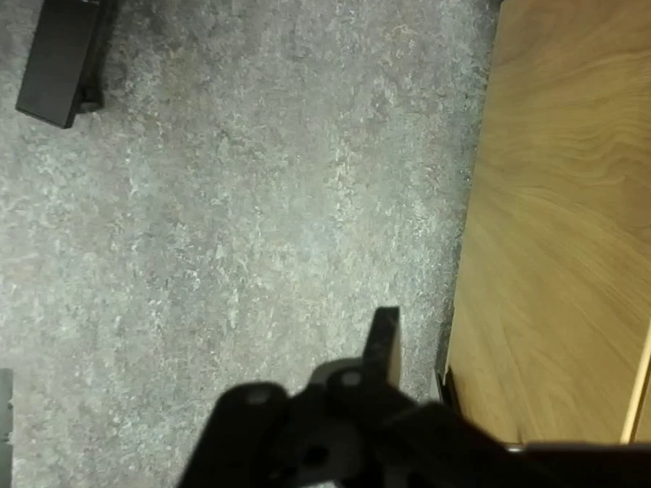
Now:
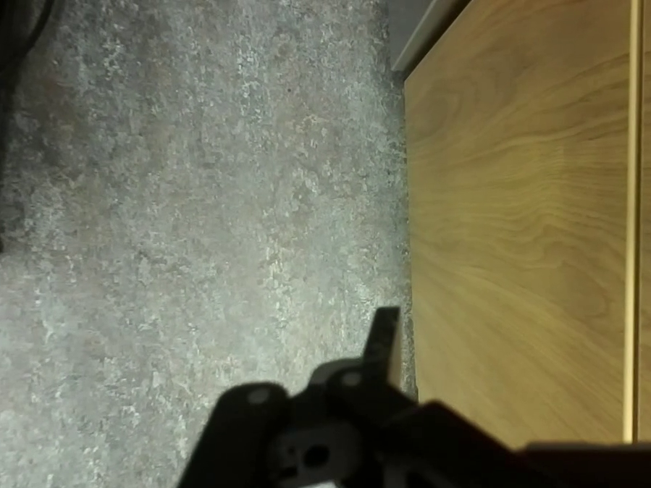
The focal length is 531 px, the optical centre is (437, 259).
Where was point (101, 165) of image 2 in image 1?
[199, 41]
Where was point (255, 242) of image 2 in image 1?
[327, 142]
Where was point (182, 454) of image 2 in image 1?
[232, 325]
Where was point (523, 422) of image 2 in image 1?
[553, 332]
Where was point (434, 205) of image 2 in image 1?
[506, 129]
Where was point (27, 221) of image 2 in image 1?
[128, 82]
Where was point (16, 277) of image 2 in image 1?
[112, 133]
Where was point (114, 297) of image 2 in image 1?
[193, 169]
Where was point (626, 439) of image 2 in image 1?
[648, 341]
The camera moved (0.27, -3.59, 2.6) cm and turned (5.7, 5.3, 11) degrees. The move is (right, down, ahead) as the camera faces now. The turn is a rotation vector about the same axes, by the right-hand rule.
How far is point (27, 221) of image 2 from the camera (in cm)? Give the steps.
Same point in image 1: (128, 82)
Lens distortion: small
With the camera's turn undone = (128, 82) rotated by (-5.7, -5.3, -11) degrees = (42, 198)
Shift in y = 198 - 221 = -23 px
Pixels from centre = 198 - 259 = -61 px
Depth = (focal length · move down - pixels from centre · move ahead) / shift = (531 · (-3.59) - (-61) · 2.6) / (-23) = (-1906.29 - (-158.6)) / (-23) = -1747.69 / (-23) = 76.0 cm
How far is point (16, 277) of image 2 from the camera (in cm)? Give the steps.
Same point in image 1: (112, 133)
Lens distortion: small
With the camera's turn undone = (112, 133) rotated by (-5.7, -5.3, -11) degrees = (31, 253)
Shift in y = 253 - 277 = -24 px
Pixels from centre = 253 - 259 = -6 px
Depth = (focal length · move down - pixels from centre · move ahead) / shift = (531 · (-3.59) - (-6) · 2.6) / (-24) = (-1906.29 - (-15.6)) / (-24) = -1890.69 / (-24) = 78.8 cm
